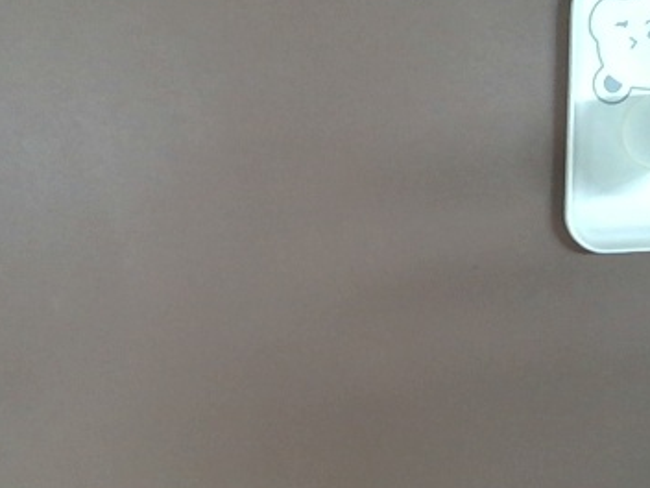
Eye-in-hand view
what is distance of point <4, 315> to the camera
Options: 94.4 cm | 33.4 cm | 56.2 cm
56.2 cm

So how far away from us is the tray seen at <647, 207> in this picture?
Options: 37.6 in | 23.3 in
23.3 in

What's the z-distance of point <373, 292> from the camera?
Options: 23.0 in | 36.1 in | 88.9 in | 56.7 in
23.0 in

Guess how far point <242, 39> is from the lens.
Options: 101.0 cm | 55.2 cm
55.2 cm

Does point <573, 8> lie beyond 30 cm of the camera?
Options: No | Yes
Yes

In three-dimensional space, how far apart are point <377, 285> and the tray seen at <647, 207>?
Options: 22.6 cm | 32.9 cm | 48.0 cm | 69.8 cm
22.6 cm

